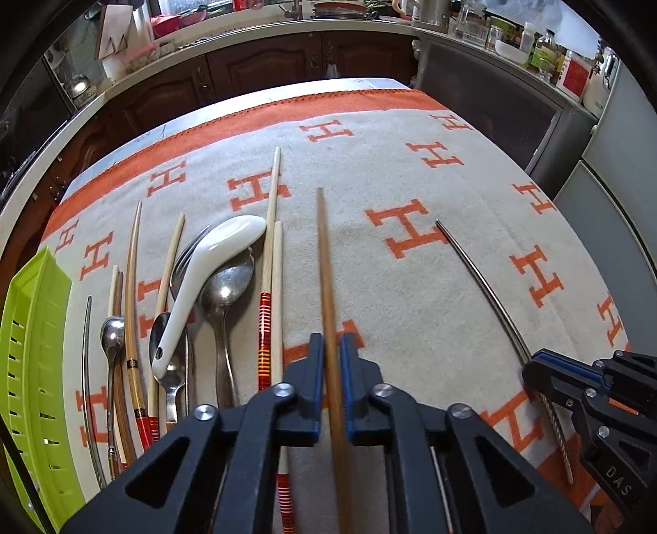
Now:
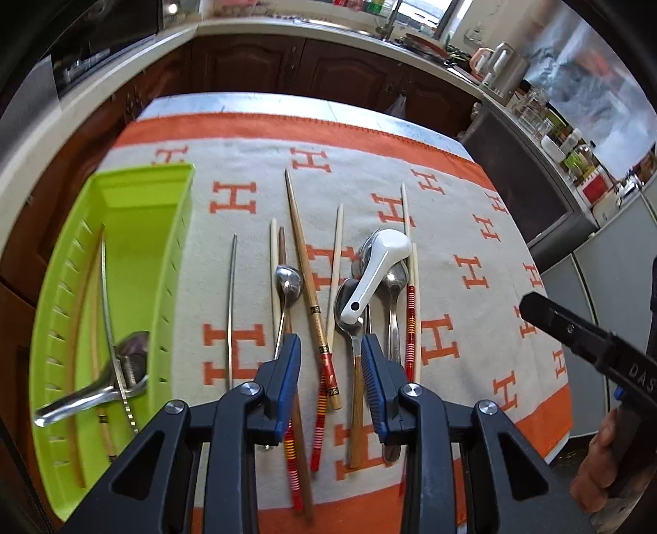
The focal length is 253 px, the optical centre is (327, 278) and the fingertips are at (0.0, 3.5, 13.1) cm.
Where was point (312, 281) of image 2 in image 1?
[136, 328]
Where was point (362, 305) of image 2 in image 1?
[168, 350]
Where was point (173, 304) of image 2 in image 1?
[57, 377]
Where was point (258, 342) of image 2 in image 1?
[104, 405]
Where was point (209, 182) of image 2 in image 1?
[84, 248]
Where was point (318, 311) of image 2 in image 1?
[135, 365]
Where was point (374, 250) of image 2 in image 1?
[190, 263]
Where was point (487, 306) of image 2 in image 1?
[448, 278]
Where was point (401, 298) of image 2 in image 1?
[250, 318]
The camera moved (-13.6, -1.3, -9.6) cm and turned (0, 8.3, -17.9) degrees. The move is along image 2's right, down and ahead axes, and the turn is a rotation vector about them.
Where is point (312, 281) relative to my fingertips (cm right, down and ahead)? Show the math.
Match in image 1: (136, 328)
Lens distortion: too large to triangulate
Depth ~ 20.4 cm
Right of the camera = (x - centre x) * depth / focal length = (312 - 327) * 20.4 / 253 = -1.2 cm
Down from the camera = (y - centre y) * depth / focal length = (281 - 278) * 20.4 / 253 = 0.2 cm
Offset = (right, down, depth) - fingertips = (-1.2, 0.2, 20.4) - (0.0, 3.5, 13.1) = (-1.2, -3.3, 7.3) cm
Between the fingers? no
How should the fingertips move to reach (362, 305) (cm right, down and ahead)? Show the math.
Match in image 1: (168, 350)
Lens distortion: too large to triangulate
Depth ~ 19.3 cm
Right of the camera = (x - centre x) * depth / focal length = (362 - 327) * 19.3 / 253 = 2.7 cm
Down from the camera = (y - centre y) * depth / focal length = (305 - 278) * 19.3 / 253 = 2.1 cm
Offset = (right, down, depth) - fingertips = (2.7, 2.1, 19.3) - (0.0, 3.5, 13.1) = (2.7, -1.4, 6.2) cm
Between the fingers? no
